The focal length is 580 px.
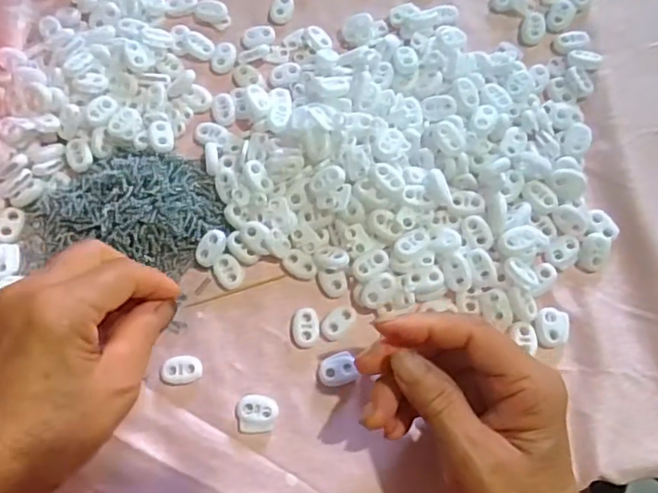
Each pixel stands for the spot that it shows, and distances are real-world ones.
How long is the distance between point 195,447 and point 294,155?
0.17 m

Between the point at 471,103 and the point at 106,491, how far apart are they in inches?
11.96

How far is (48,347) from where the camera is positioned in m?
0.25

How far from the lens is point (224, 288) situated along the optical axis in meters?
0.34

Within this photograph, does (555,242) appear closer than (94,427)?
No

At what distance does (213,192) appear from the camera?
0.35m

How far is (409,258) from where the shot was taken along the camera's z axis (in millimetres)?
329

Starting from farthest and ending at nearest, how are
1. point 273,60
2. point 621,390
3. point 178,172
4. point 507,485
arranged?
point 273,60 > point 178,172 > point 621,390 > point 507,485

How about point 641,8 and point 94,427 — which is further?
point 641,8

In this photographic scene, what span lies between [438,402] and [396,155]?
0.15 m

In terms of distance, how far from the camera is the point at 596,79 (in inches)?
14.79

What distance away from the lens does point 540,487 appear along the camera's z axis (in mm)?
247

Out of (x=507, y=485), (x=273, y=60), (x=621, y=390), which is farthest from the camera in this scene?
(x=273, y=60)

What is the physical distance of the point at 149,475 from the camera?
1.017 ft

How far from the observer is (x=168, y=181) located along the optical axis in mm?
346

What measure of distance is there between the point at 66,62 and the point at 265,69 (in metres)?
0.13

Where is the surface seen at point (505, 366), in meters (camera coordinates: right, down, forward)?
(0.079, 0.053, 0.258)

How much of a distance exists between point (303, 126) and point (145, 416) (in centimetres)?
18.7

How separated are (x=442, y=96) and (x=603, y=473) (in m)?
0.23

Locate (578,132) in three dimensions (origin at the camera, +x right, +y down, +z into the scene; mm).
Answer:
(153, -70, 356)

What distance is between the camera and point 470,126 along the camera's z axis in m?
0.35

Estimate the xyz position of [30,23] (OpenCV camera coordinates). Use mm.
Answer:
(-208, -156, 403)

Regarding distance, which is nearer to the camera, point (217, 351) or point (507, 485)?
point (507, 485)
